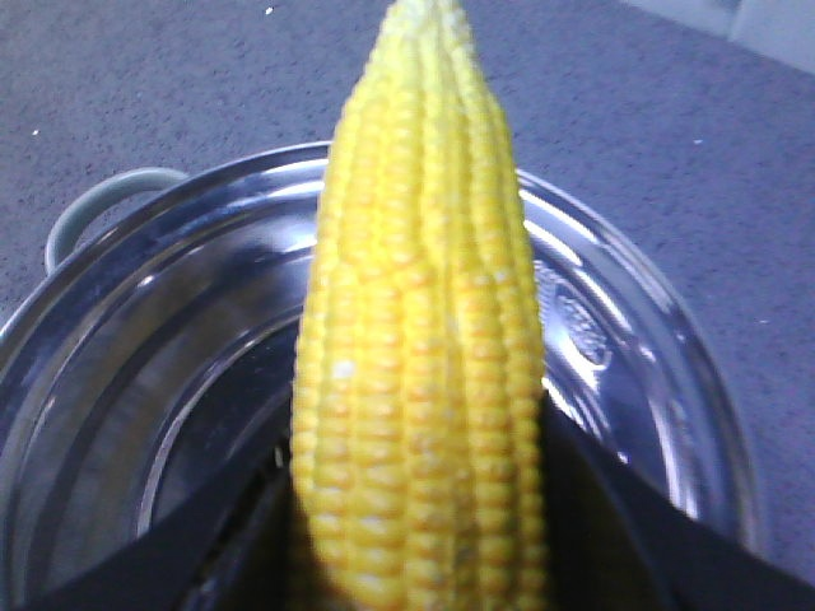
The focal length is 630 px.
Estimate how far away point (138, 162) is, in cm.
44.0
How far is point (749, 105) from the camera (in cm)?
41.6
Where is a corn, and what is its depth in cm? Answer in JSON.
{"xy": [417, 457], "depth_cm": 8.4}
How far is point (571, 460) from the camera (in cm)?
8.8
